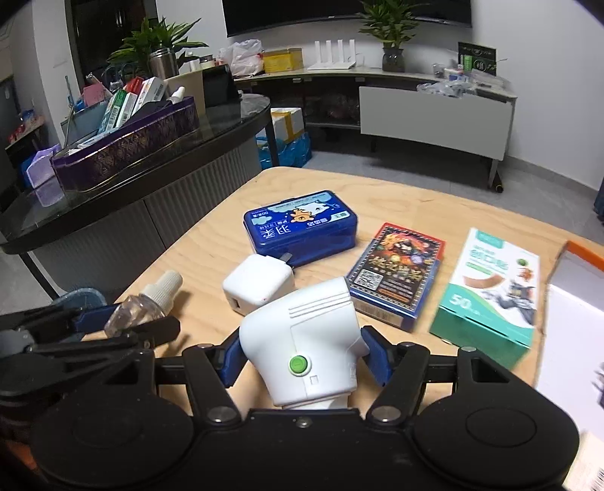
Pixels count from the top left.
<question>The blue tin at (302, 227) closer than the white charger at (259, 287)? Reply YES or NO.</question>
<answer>NO</answer>
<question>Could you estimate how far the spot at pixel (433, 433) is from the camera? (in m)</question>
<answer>0.046 m</answer>
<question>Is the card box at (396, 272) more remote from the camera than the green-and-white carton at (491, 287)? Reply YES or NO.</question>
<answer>YES</answer>
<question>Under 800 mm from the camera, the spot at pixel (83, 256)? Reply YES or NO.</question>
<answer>YES</answer>
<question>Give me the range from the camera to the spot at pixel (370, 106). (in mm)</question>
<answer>965 mm</answer>
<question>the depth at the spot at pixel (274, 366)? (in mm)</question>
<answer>107 mm</answer>
